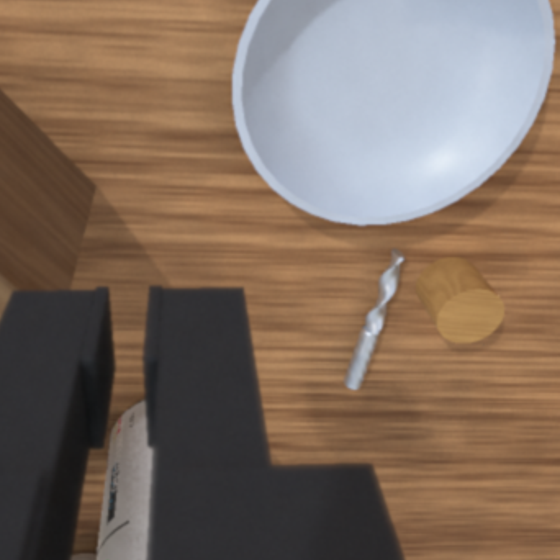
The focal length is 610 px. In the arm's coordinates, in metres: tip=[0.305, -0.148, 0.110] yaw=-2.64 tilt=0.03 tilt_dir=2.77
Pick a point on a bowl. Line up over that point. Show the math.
Bowl: at (393, 64)
Going straight down, the gripper lands at: (152, 104)
Error right in the picture ≈ 0.083 m
Error up in the picture ≈ 0.014 m
Picture right, in the arm's axes = (cos(yaw), sin(yaw)) = (cos(-2.64), sin(-2.64)) = (-0.877, -0.481)
Picture up, in the arm's axes = (-sin(yaw), cos(yaw)) = (0.481, -0.877)
Move = error right × picture right + error up × picture up = 0.083 × (-0.877, -0.481) + 0.014 × (0.481, -0.877) = (-0.066, -0.052) m
Target = tip + move = (0.305, -0.148) + (-0.066, -0.052) = (0.239, -0.200) m
Distance to move = √((-0.066)² + (-0.052)²) = 0.084 m
Already lined up (within 0.02 m)? 0.084 ≥ 0.02, so no
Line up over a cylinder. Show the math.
Cylinder: at (459, 300)
Going straight down, the gripper lands at: (152, 104)
Error right in the picture ≈ 0.114 m
Error up in the picture ≈ -0.071 m
Picture right, in the arm's axes = (cos(yaw), sin(yaw)) = (cos(-2.64), sin(-2.64)) = (-0.877, -0.481)
Picture up, in the arm's axes = (-sin(yaw), cos(yaw)) = (0.481, -0.877)
Move = error right × picture right + error up × picture up = 0.114 × (-0.877, -0.481) + (-0.071) × (0.481, -0.877) = (-0.134, 0.007) m
Target = tip + move = (0.305, -0.148) + (-0.134, 0.007) = (0.171, -0.141) m
Distance to move = √((-0.134)² + 0.007²) = 0.134 m
Already lined up (within 0.02 m)? 0.134 ≥ 0.02, so no
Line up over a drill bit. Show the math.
Drill bit: at (374, 325)
Going straight down, the gripper lands at: (152, 104)
Error right in the picture ≈ 0.090 m
Error up in the picture ≈ -0.096 m
Picture right, in the arm's axes = (cos(yaw), sin(yaw)) = (cos(-2.64), sin(-2.64)) = (-0.877, -0.481)
Picture up, in the arm's axes = (-sin(yaw), cos(yaw)) = (0.481, -0.877)
Move = error right × picture right + error up × picture up = 0.090 × (-0.877, -0.481) + (-0.096) × (0.481, -0.877) = (-0.125, 0.041) m
Target = tip + move = (0.305, -0.148) + (-0.125, 0.041) = (0.180, -0.107) m
Distance to move = √((-0.125)² + 0.041²) = 0.132 m
Already lined up (within 0.02 m)? 0.132 ≥ 0.02, so no
